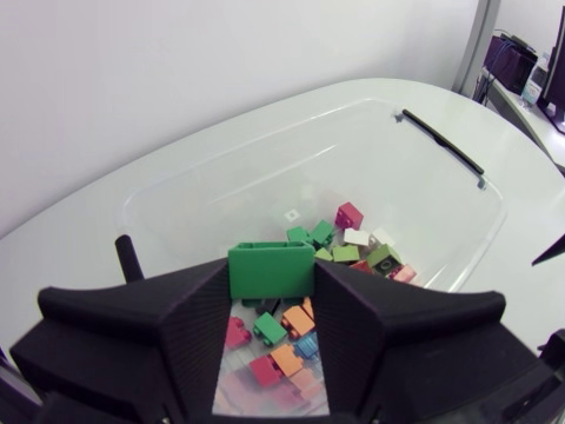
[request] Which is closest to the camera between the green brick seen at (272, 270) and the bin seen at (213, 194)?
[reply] the green brick
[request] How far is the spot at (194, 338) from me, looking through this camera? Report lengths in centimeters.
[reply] about 5.7 cm
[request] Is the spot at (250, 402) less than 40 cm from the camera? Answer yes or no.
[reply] yes
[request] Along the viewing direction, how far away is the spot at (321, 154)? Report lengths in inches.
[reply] about 10.3 in
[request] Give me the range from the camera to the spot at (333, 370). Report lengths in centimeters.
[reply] about 7.1 cm
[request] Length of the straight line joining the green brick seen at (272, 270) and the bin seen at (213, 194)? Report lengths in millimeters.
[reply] about 139 mm
